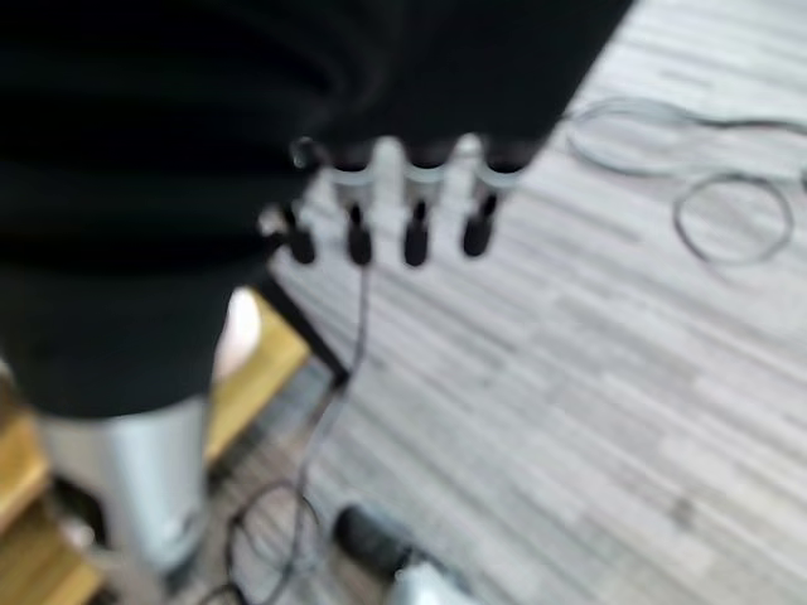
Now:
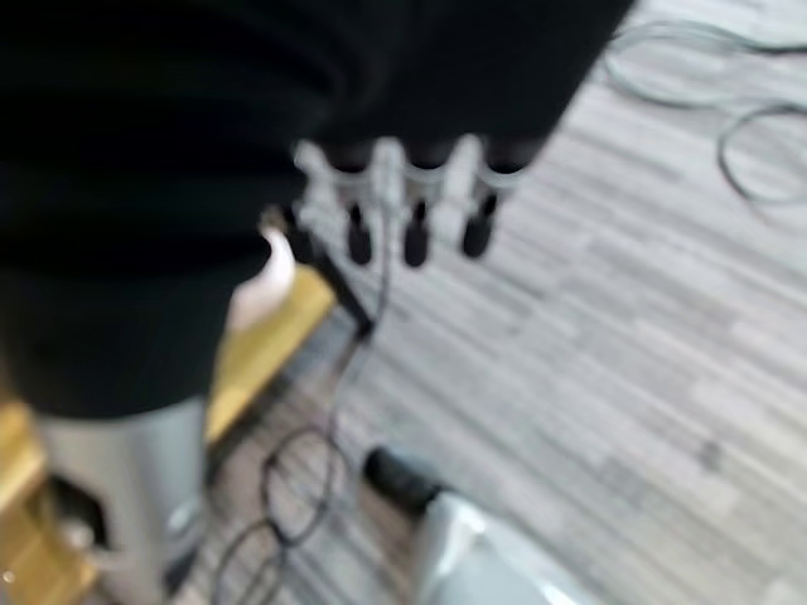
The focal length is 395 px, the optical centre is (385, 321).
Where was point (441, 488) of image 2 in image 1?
[413, 551]
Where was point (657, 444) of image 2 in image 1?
[630, 500]
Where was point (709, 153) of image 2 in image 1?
[666, 216]
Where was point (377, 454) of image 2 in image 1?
[348, 513]
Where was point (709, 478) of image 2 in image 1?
[683, 537]
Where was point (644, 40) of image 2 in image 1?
[603, 115]
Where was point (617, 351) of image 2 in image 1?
[587, 404]
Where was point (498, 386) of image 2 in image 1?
[472, 439]
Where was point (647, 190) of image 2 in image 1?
[609, 250]
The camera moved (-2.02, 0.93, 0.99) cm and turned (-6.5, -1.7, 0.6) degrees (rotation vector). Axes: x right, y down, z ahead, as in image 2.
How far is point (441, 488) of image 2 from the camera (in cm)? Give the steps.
In image 1: (413, 551)
Lens distortion: small
Corrected for the turn = (413, 551) rotated by (6.5, 1.7, -0.6) degrees = (425, 495)
Parallax in x = 425 - 441 = -16 px
Pixels from centre = 425 - 385 = 40 px
Depth = (focal length · move right - pixels from centre · move ahead) / parallax = (395 · (-2.02) - 40 · 0.99) / (-16) = (-797.9 - 39.6) / (-16) = -837.5 / (-16) = 52.3 cm
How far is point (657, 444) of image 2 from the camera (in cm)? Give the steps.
In image 1: (630, 500)
Lens distortion: small
Corrected for the turn = (630, 500) rotated by (6.5, 1.7, -0.6) degrees = (637, 449)
Parallax in x = 637 - 657 = -20 px
Pixels from centre = 637 - 385 = 252 px
Depth = (focal length · move right - pixels from centre · move ahead) / parallax = (395 · (-2.02) - 252 · 0.99) / (-20) = (-797.9 - 249.48) / (-20) = -1047.38 / (-20) = 52.4 cm
